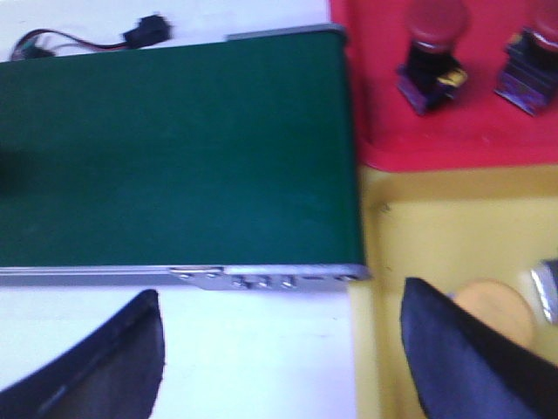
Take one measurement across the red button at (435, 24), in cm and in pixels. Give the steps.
Real size ~ 3.4 cm
Endpoints: (407, 24), (467, 24)
Size in pixels = 467 - 407 = 60 px
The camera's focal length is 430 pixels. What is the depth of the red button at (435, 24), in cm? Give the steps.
Distance = focal length * real size / size in pixels = 430 * 3.4 / 60 = 24.4 cm
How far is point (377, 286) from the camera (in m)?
0.28
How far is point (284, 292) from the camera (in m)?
0.30
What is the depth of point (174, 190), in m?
0.26
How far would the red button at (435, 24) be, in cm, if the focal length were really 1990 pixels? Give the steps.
Distance = focal length * real size / size in pixels = 1990 * 3.4 / 60 = 112.8 cm
